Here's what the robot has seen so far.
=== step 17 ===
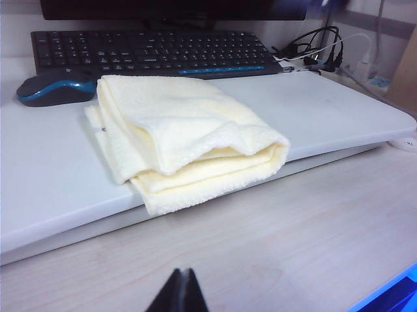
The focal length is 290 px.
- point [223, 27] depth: 68.8 cm.
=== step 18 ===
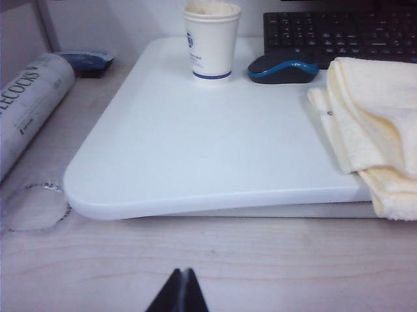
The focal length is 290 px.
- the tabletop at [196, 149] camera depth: 28.3 cm.
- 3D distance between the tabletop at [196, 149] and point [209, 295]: 12.7 cm.
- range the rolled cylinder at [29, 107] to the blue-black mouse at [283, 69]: 33.0 cm.
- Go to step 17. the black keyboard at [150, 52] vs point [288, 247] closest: Point [288, 247].
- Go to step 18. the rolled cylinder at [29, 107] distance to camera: 37.6 cm.
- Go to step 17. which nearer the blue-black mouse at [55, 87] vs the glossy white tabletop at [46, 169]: The glossy white tabletop.
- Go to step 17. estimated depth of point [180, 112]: 32.8 cm.
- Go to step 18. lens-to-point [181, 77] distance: 42.5 cm.
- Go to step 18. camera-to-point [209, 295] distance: 22.5 cm.
